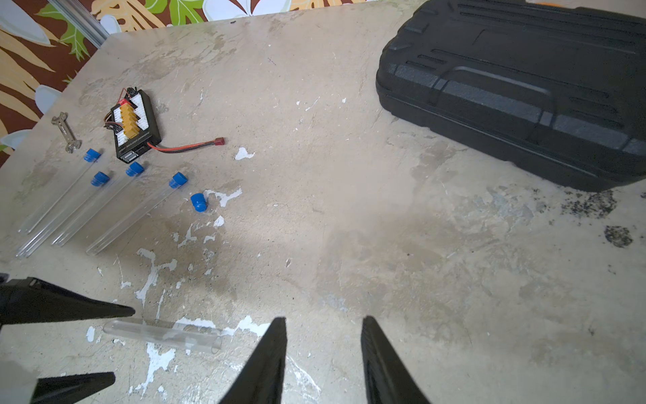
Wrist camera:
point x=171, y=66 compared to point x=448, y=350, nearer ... point x=448, y=350
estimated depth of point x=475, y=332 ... 19.0 centimetres
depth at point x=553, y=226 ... 20.8 centimetres
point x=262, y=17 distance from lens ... 47.2 centimetres
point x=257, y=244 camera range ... 26.8 centimetres
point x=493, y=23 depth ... 23.1 centimetres
